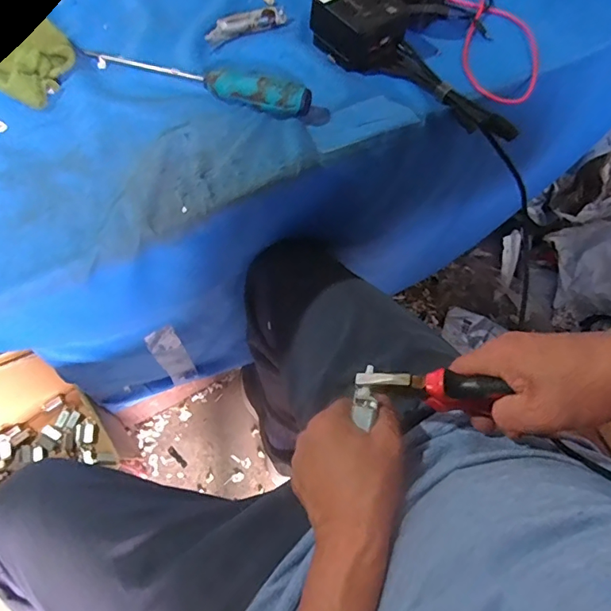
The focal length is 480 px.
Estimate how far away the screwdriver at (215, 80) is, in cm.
48.2
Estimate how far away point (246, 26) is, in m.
0.523
